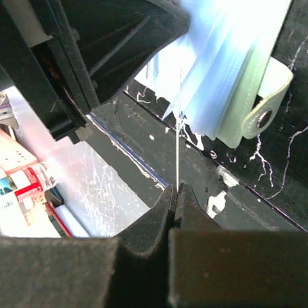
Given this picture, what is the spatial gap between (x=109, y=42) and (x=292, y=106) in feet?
0.32

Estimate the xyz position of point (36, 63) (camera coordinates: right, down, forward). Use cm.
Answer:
(-3.9, -3.0, 9.9)

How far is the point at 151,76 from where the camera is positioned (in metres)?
0.21

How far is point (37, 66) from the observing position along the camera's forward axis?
100 mm

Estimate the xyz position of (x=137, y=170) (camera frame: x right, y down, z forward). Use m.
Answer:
(-0.017, 0.018, 0.309)

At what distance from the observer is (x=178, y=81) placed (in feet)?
0.62

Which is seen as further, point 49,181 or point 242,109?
point 49,181

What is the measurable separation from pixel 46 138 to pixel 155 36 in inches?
18.82

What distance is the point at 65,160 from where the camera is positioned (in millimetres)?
541

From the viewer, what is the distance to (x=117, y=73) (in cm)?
15.3

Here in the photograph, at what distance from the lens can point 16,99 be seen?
65.5 centimetres

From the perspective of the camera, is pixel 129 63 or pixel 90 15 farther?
pixel 129 63

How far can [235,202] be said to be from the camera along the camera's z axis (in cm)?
20.5

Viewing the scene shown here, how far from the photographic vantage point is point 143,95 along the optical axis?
245mm

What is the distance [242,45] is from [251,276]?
0.14 meters

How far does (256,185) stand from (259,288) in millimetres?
162

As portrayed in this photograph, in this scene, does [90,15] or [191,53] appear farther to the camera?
[191,53]
